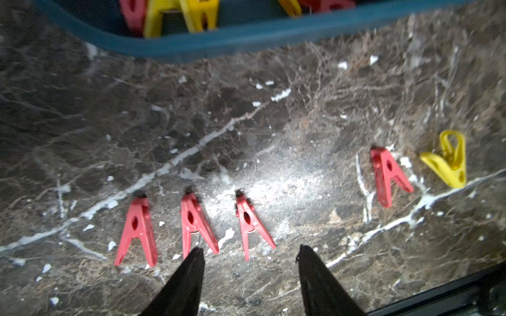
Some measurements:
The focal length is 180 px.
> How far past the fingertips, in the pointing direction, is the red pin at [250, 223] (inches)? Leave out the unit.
1.9
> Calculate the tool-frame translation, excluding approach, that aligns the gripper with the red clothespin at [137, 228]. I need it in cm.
left by 8.7 / down by 2.5
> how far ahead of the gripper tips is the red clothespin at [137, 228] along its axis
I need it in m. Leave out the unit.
0.038
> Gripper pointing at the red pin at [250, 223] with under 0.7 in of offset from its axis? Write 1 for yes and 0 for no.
0
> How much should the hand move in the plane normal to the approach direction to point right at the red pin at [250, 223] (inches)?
right by 0.1 / down by 1.3
